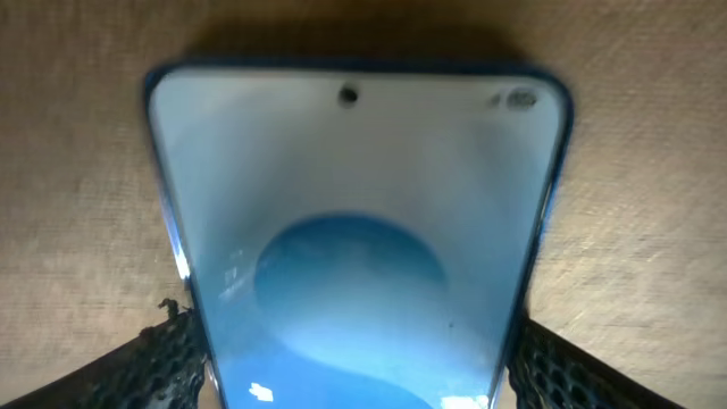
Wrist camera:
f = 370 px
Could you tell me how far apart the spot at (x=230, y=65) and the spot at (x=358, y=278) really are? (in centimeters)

About 5 centimeters, straight-line.

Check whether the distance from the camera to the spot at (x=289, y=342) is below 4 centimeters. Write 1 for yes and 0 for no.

0

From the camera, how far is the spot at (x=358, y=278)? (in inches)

The camera is 3 inches from the spot at (x=358, y=278).

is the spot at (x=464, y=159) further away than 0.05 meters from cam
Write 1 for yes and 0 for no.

1

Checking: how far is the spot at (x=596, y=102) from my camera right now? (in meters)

About 0.07 meters.

